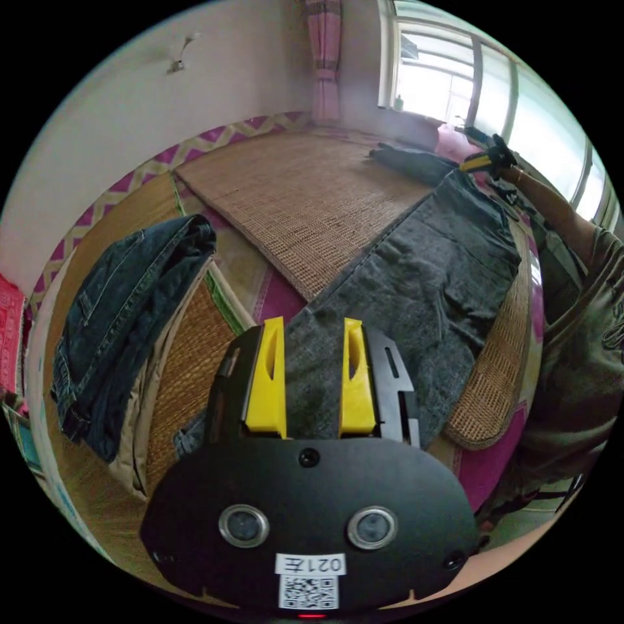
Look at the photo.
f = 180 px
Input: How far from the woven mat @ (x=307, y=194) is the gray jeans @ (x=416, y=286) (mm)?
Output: 332
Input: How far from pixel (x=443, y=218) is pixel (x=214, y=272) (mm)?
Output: 509
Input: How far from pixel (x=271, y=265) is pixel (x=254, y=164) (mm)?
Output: 629
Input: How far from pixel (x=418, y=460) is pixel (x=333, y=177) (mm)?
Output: 607
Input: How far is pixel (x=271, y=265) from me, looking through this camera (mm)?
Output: 282
